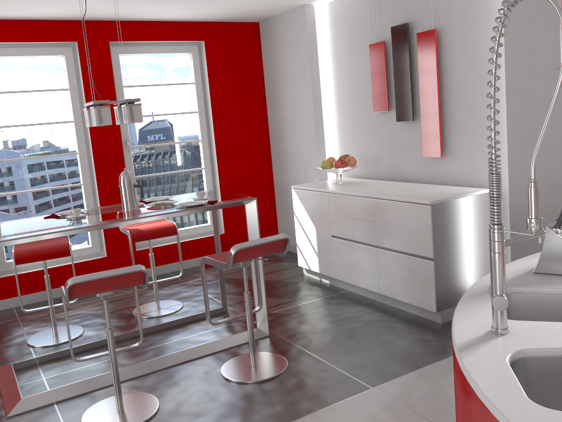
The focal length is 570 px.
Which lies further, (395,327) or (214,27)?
(214,27)

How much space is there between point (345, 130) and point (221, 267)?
278 cm

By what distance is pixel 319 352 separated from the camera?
12.1 ft

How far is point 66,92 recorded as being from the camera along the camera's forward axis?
5499mm

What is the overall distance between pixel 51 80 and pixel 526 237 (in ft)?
16.3

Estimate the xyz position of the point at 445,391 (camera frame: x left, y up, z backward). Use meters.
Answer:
(-0.89, -0.97, -3.05)

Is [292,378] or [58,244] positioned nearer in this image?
[292,378]

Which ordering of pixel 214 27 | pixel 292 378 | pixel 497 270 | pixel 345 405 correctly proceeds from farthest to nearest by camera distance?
pixel 214 27 > pixel 292 378 > pixel 345 405 > pixel 497 270

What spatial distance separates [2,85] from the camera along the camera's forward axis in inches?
205

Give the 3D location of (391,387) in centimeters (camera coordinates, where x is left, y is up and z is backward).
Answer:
(-61, -98, -315)

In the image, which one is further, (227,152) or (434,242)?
(227,152)

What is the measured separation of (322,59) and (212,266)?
305cm

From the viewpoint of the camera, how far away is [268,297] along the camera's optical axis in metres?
4.93

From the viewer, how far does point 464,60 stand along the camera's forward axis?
13.8 ft

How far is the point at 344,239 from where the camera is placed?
4773 millimetres

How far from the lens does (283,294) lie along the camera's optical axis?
496 centimetres

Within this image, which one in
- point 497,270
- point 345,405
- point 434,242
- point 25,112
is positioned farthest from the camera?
point 25,112

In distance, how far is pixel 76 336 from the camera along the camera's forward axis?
439 centimetres

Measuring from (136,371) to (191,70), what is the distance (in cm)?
355

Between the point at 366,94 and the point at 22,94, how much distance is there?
10.5 feet

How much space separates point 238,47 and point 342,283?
2.92m

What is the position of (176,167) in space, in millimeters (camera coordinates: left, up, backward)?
(1130, 470, -6129)

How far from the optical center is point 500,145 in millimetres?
4054
